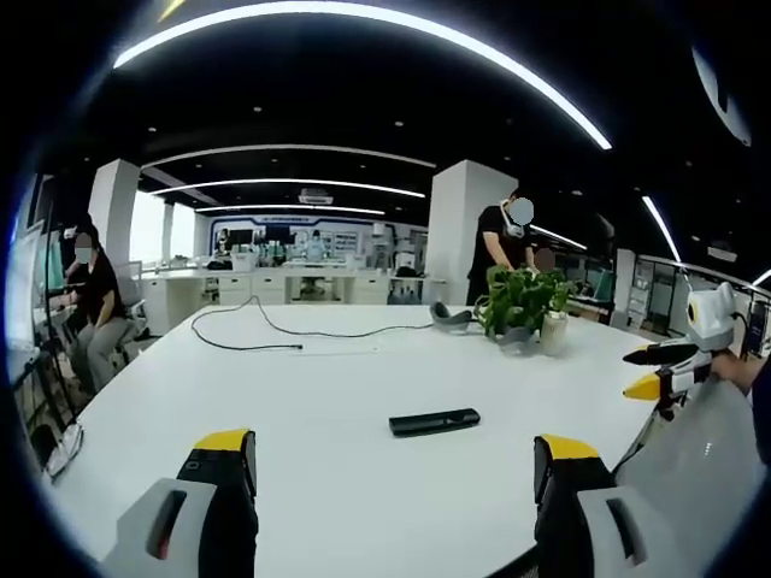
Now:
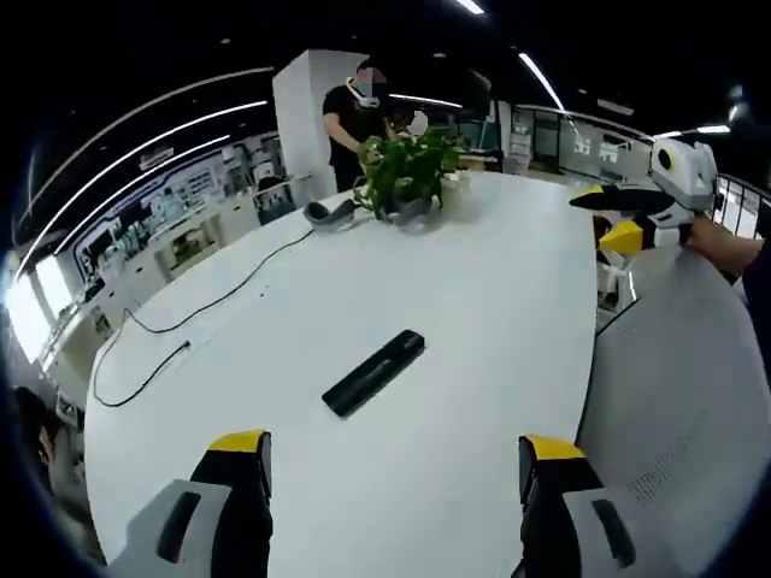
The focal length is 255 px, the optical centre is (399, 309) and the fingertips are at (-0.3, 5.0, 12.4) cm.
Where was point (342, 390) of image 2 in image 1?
[406, 421]
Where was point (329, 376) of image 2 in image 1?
[400, 410]
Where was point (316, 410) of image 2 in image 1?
[378, 426]
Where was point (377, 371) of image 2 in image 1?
[438, 422]
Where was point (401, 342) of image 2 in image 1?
[463, 414]
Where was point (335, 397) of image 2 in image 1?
[398, 423]
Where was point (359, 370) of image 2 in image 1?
[424, 416]
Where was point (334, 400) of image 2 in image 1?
[397, 424]
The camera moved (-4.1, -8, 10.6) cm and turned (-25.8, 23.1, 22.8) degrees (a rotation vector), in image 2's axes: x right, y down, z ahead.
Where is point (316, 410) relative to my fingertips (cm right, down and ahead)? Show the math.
In image 1: (378, 426)
Lens distortion: small
Corrected for the turn = (378, 426) rotated by (25.8, -23.1, -22.8) degrees = (300, 329)
Shift in y = 329 − 410 = -81 px
Pixels from centre = 329 − 309 = 20 px
Depth = (focal length × move down − pixels from centre × move ahead) ÷ shift = (255 × (-8) − 20 × 10.6) ÷ (-81) = (-2040 − 212) ÷ (-81) = -2252 ÷ (-81) = 27.8 cm
Right of the camera ≈ -9.9 cm
Down from the camera ≈ 12.1 cm
From the fingertips = (right, down, depth) − fingertips = (-9.9, 12.1, 27.8) − (-0.3, 5.0, 12.4) = (-9.6, 7.1, 15.4) cm
Would closing now pinch that exact spot? no
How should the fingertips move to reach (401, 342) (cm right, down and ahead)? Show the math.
In image 1: (463, 414)
Lens distortion: too large to triangulate
Estimated depth ≈ 33.5 cm
Right of the camera ≈ 0.4 cm
Down from the camera ≈ 4.4 cm
From the fingertips = (right, down, depth) − fingertips = (0.4, 4.4, 33.5) − (-0.3, 5.0, 12.4) = (0.7, -0.6, 21.1) cm
Would closing now pinch that exact spot? no
